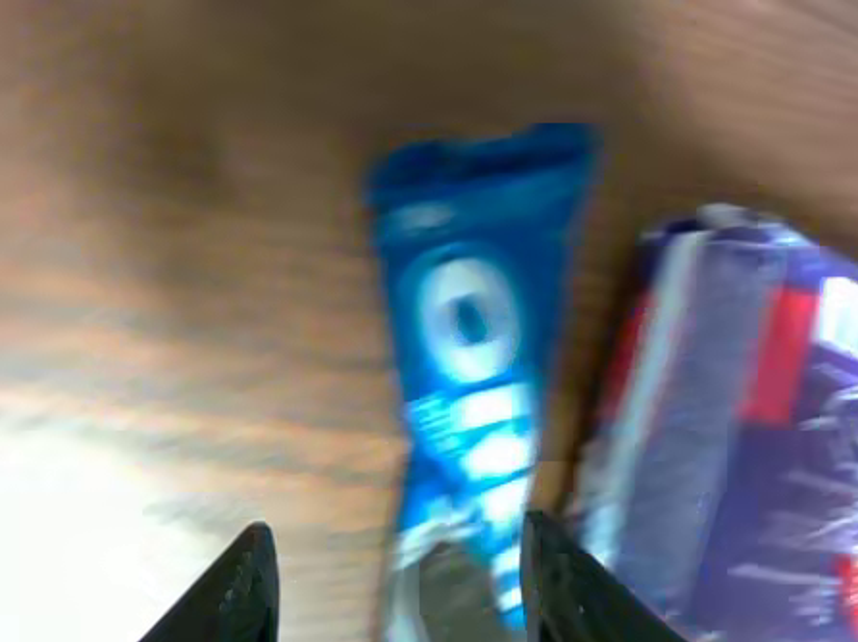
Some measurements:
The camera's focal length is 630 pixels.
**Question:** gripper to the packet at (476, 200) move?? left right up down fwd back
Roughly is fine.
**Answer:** right: 2 cm; up: 4 cm; forward: 10 cm

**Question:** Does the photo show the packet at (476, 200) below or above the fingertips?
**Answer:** above

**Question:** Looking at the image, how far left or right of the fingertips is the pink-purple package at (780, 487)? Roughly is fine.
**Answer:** right: 11 cm

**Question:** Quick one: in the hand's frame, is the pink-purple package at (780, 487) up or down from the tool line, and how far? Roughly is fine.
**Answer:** down: 4 cm

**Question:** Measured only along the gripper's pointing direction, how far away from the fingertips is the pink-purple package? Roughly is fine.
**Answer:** around 7 cm

